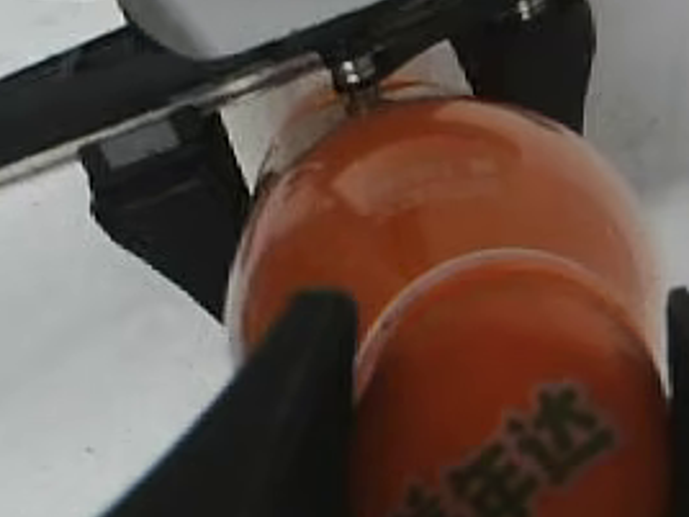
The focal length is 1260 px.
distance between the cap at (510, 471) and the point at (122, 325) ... 0.254 metres
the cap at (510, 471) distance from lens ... 0.105 metres
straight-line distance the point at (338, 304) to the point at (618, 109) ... 0.245 metres
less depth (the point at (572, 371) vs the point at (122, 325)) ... the point at (572, 371)
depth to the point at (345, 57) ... 0.217 metres
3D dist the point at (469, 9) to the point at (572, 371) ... 0.140 metres
